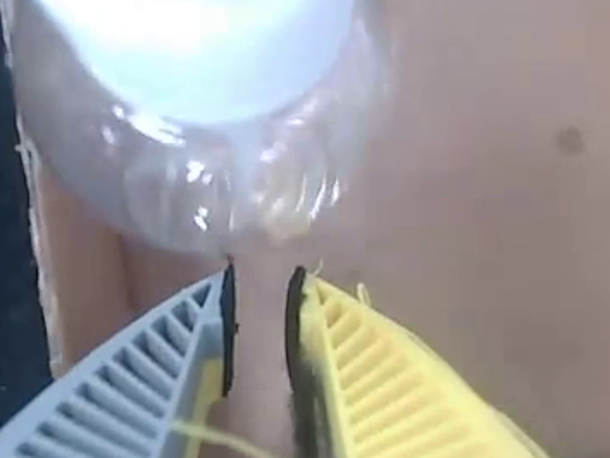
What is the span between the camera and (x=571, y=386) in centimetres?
17.1

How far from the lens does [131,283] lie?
16.8cm

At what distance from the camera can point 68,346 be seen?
11.8 cm

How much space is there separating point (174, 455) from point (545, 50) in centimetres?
12.7

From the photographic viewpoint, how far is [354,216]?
173 millimetres

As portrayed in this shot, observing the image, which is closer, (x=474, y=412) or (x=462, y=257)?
(x=474, y=412)

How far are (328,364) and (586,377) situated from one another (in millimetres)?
89

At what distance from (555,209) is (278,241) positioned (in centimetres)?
6.3

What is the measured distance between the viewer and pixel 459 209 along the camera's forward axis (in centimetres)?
17.4

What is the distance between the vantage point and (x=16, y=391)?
0.163 m

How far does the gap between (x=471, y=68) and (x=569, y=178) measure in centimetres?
3.3

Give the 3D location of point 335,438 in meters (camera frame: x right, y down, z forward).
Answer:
(0.004, 0.026, 0.098)

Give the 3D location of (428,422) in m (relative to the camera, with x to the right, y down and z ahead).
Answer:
(0.015, 0.023, 0.094)

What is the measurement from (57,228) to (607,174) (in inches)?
4.72

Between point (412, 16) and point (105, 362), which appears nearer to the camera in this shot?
point (105, 362)

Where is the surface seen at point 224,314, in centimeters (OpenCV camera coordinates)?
(-1.2, 1.3, 12.2)

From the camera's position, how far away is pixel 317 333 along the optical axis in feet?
0.364

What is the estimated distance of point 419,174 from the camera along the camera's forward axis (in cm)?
17.5

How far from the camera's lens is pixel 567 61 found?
178 mm

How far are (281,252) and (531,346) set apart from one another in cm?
5.8

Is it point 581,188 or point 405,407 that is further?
point 581,188
